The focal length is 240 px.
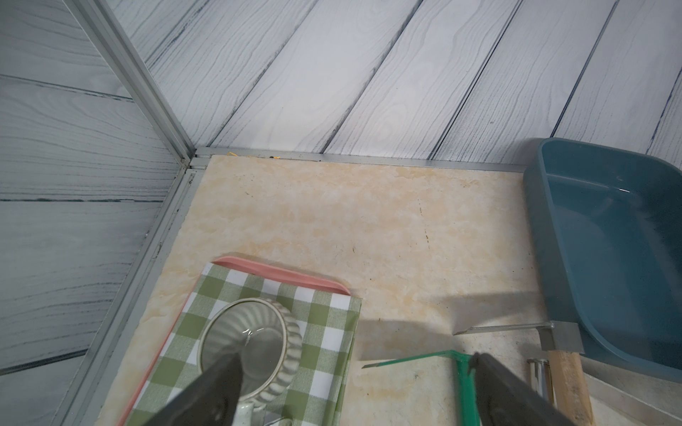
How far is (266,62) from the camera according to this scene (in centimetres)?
37.8

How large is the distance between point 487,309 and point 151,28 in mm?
619

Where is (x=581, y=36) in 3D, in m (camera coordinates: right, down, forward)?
(0.346, -0.264, 0.354)

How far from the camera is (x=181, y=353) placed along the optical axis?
0.923 ft

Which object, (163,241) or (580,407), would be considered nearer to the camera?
(580,407)

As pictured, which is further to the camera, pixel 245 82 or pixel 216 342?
pixel 245 82

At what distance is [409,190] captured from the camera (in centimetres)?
44.1

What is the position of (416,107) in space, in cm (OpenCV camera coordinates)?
(12.3, -19.7, 42.8)

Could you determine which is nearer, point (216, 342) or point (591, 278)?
point (216, 342)

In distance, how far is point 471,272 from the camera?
0.36 meters

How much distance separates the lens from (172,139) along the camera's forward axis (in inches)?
17.82

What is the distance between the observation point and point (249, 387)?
264 mm

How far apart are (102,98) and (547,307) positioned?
687 mm

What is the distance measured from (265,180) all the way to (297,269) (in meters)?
0.18

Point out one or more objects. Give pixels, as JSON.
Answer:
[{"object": "ribbed glass cup", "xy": [251, 343]}]

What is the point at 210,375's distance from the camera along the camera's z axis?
77 mm

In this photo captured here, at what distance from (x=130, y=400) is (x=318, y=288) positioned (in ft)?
0.78

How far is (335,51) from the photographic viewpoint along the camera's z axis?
1.203ft
